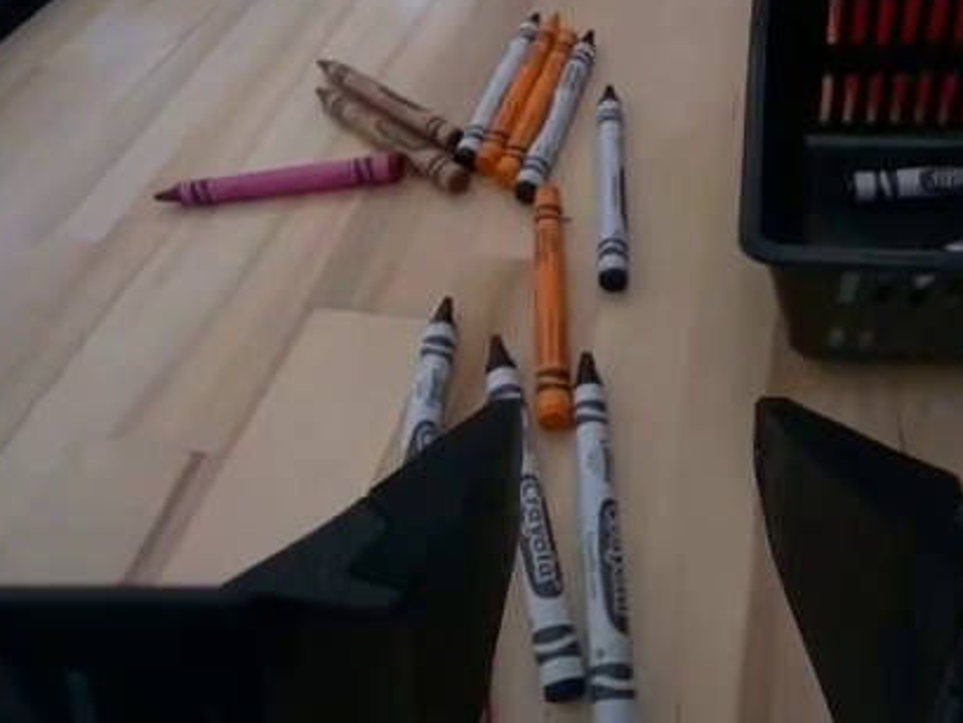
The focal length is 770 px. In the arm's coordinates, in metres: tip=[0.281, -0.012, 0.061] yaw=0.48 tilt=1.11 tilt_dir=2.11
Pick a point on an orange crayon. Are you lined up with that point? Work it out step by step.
Orange crayon: at (552, 312)
Going straight down, the gripper lands at: (670, 620)
Error right in the image ≈ -0.025 m
Error up in the image ≈ 0.080 m
Image right, in the arm's axes = (cos(yaw), sin(yaw)) = (cos(0.48), sin(0.48)) = (0.887, 0.462)
Image up, in the arm's axes = (-sin(yaw), cos(yaw)) = (-0.462, 0.887)
Move = error right · image right + error up · image up = -0.025 · (0.887, 0.462) + 0.080 · (-0.462, 0.887) = (-0.059, 0.059) m
Goal = tip + move = (0.281, -0.012) + (-0.059, 0.059) = (0.222, 0.047) m
Distance to move = √((-0.059)² + 0.059²) = 0.083 m
Lined up (within 0.02 m)? 0.083 ≥ 0.02, so no
